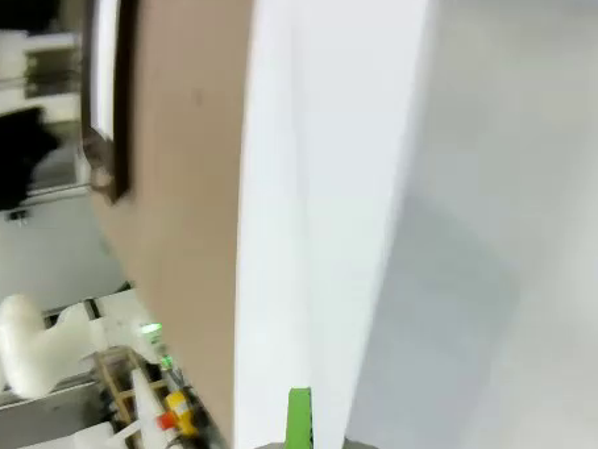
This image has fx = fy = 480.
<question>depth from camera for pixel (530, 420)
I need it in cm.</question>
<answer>17.4cm</answer>
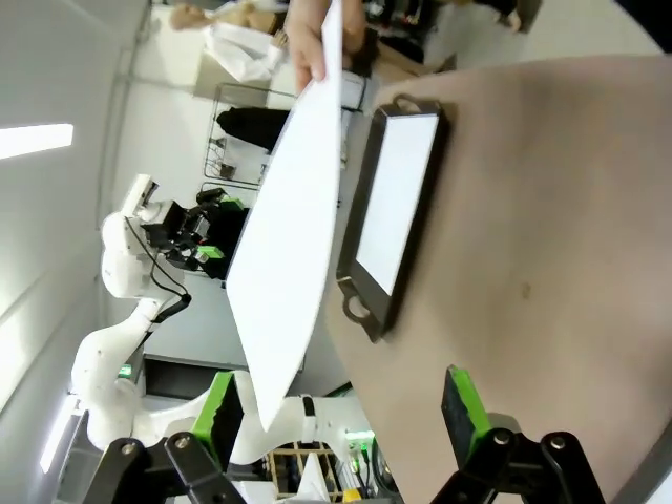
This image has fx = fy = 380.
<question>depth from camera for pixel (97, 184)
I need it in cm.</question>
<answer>343.3cm</answer>
